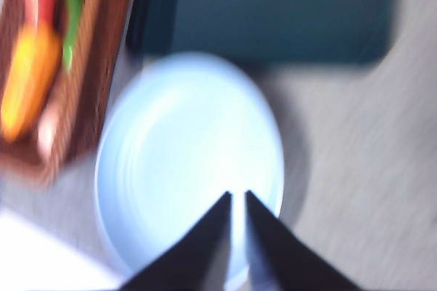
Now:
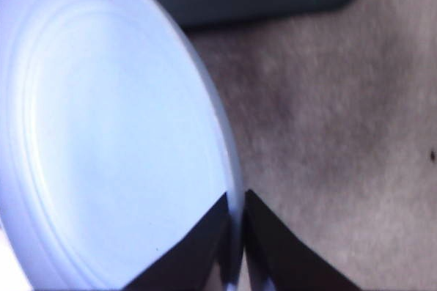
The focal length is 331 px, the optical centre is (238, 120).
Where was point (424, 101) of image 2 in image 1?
[434, 168]
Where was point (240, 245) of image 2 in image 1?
on the gripper
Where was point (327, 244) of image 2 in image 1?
hidden
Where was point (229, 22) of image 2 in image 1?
[261, 67]
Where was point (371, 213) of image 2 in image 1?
[375, 262]
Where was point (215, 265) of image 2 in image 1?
on the gripper
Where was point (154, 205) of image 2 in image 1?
hidden
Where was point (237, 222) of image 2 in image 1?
on the gripper
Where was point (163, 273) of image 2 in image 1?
on the gripper
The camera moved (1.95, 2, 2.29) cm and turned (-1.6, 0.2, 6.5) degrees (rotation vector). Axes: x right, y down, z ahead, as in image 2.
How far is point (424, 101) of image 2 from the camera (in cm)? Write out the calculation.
Same point in image 1: (434, 168)
Lens distortion: small
Corrected for the turn = (434, 168) rotated by (1.6, -0.2, -6.5) degrees = (436, 136)
Disparity in y = 136 − 101 = 35 px
Pixels from centre = 136 − 120 = 16 px
Depth = (focal length × move down − pixels from centre × move ahead) / disparity = (331 × 2 − 16 × 2.29) / 35 = (662 − 36.64) / 35 = 625.36 / 35 = 17.9 cm
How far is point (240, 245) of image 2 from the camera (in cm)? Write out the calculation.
Same point in image 1: it moves with the camera, so can't triangulate
Depth by eye ≈ 10.3 cm
